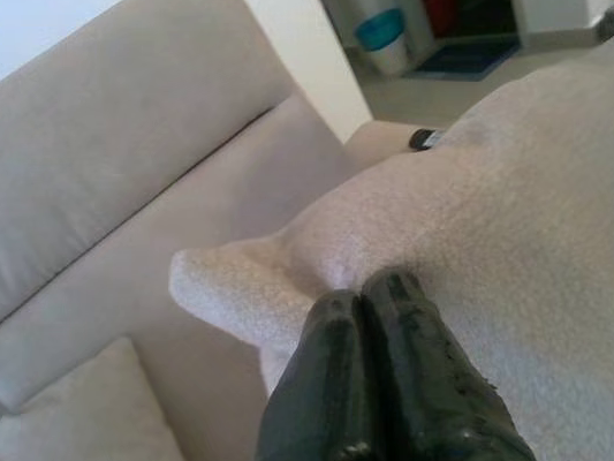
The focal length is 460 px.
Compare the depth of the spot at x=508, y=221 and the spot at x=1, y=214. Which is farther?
the spot at x=1, y=214
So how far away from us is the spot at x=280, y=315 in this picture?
~3.9 inches
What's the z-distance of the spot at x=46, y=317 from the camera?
~24.0 inches
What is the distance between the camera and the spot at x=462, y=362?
~2.6 inches
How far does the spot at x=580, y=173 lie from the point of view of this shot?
~4.8 inches
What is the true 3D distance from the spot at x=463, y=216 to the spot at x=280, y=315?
~1.9 inches
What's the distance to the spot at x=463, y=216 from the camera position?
~4.2 inches
